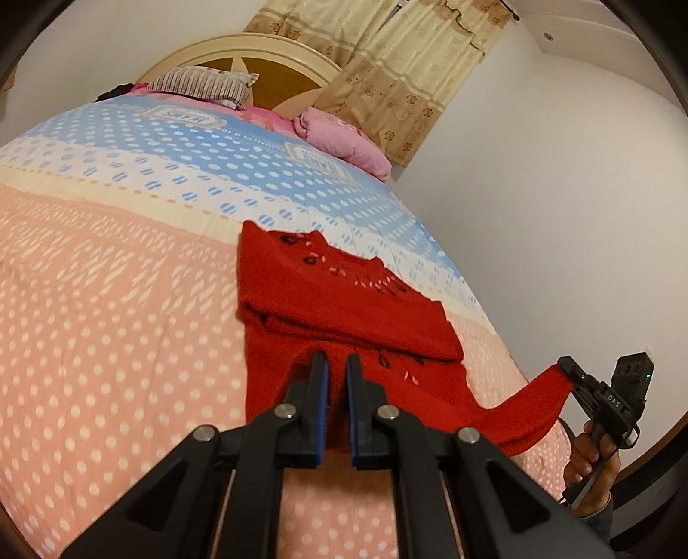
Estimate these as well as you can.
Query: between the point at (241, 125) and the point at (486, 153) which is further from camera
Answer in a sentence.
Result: The point at (486, 153) is farther.
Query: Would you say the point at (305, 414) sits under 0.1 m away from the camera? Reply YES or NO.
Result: YES
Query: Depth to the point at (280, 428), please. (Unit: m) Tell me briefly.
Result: Depth: 0.070 m.
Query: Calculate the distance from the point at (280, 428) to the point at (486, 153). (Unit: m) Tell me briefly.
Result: About 2.356 m apart.
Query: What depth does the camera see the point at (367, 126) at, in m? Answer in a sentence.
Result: It's roughly 1.566 m from the lens.
